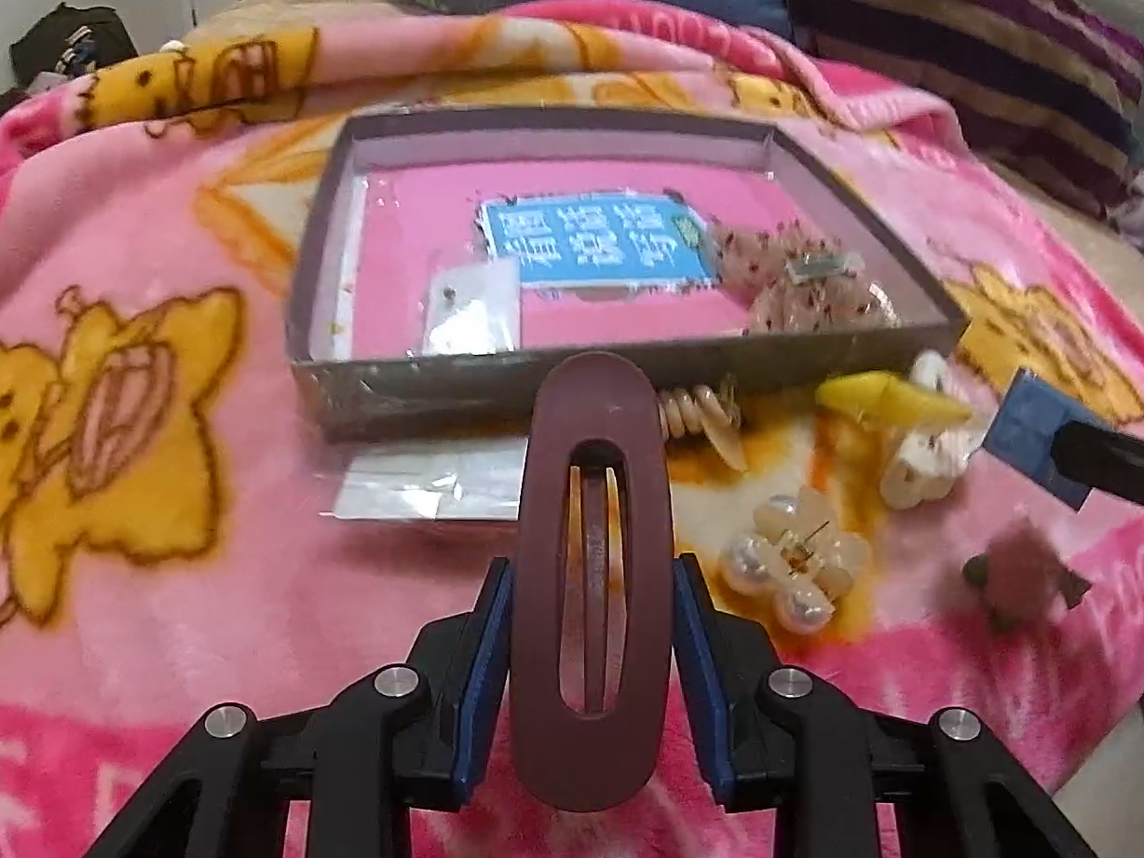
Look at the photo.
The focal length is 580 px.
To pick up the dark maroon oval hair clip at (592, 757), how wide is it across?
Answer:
~3.1 cm
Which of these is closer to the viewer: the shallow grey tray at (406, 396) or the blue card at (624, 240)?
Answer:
The shallow grey tray
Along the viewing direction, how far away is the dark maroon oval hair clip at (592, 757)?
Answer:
~10.3 cm
